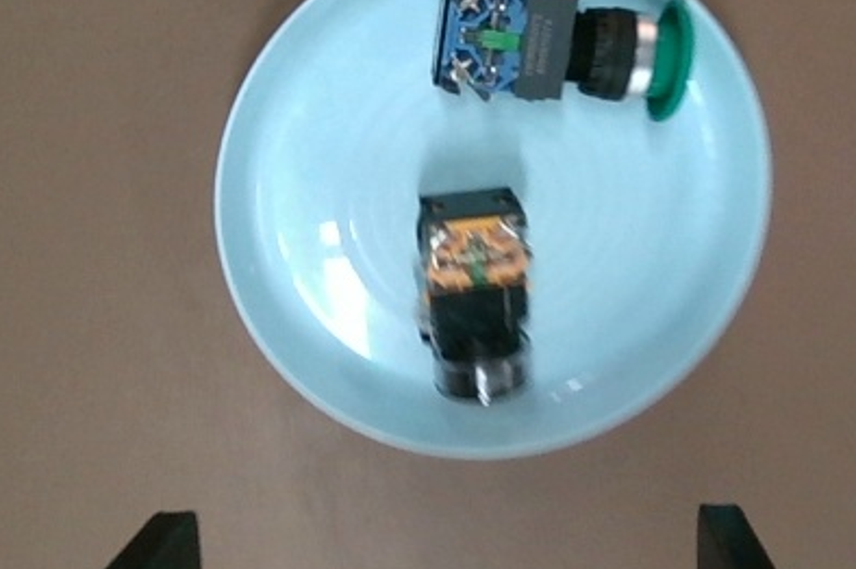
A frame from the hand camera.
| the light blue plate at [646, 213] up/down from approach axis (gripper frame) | Up: 4.7 cm |
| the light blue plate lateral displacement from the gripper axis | Right: 6.1 cm |
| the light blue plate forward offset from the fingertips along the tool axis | 14.8 cm |
